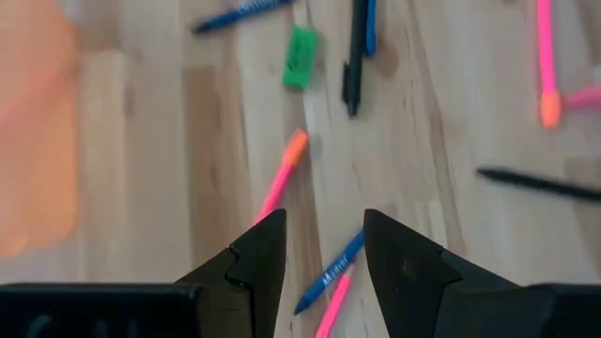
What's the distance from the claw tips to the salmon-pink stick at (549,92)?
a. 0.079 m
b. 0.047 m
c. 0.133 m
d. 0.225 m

d

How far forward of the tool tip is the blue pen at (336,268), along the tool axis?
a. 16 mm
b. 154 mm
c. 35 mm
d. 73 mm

d

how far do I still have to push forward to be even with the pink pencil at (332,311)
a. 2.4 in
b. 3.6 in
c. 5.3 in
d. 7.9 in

a

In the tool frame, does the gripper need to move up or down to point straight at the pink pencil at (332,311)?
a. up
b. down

b

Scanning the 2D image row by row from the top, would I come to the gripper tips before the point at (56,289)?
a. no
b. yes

b

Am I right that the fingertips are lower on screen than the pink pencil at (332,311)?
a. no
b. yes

a

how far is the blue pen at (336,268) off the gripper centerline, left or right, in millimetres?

12 mm to the right.

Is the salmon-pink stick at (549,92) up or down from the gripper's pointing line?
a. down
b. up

b

